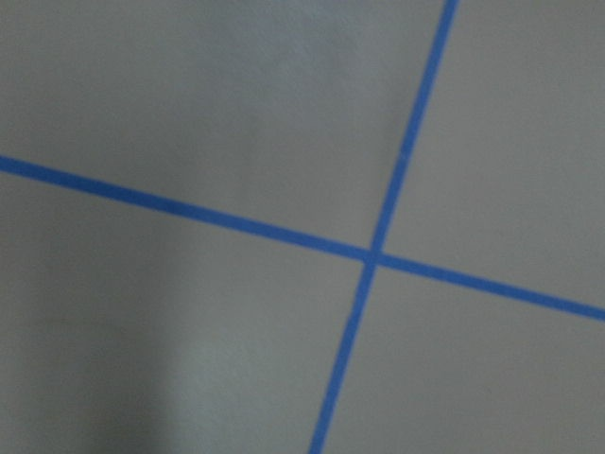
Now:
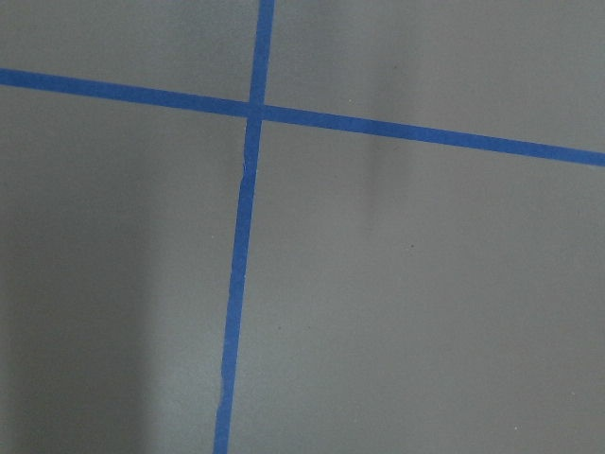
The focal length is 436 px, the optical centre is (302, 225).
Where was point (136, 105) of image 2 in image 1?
[269, 238]
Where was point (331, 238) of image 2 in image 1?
[420, 377]
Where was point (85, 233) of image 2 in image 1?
[203, 348]
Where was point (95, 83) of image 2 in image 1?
[237, 215]
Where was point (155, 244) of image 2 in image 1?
[263, 366]
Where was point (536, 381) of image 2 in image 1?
out of view
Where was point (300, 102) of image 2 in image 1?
[412, 251]
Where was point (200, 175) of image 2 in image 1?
[314, 307]
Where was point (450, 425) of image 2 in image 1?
out of view
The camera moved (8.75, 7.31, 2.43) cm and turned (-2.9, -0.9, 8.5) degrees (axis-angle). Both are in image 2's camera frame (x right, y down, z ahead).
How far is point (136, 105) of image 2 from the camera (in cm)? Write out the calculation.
In image 1: (269, 238)
Lens distortion: small
Corrected for the turn = (269, 238) rotated by (2.9, 0.9, -8.5) degrees = (277, 220)
Parallax in x = 277 - 136 = 141 px
Pixels from centre = 277 - 302 = -25 px
Depth = (focal length * move right - pixels from centre * move ahead) / parallax = (436 * 8.75 - (-25) * 2.43) / 141 = (3815 - (-60.75)) / 141 = 3875.75 / 141 = 27.5 cm
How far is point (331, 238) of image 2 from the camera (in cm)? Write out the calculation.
In image 1: (420, 377)
Lens distortion: small
Corrected for the turn = (420, 377) rotated by (2.9, 0.9, -8.5) degrees = (445, 334)
Parallax in x = 445 - 331 = 114 px
Pixels from centre = 445 - 302 = 143 px
Depth = (focal length * move right - pixels from centre * move ahead) / parallax = (436 * 8.75 - 143 * 2.43) / 114 = (3815 - 347.49) / 114 = 3467.51 / 114 = 30.4 cm
